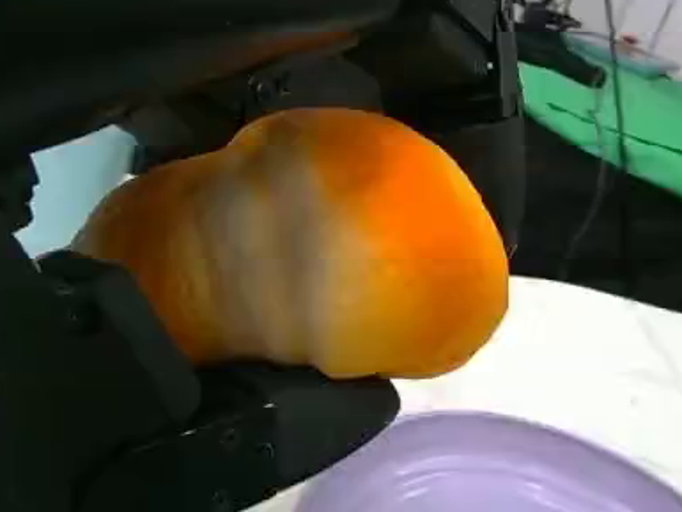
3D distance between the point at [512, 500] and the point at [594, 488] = 4.0 cm
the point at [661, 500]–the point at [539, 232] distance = 45.2 cm
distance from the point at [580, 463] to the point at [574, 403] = 9.6 cm
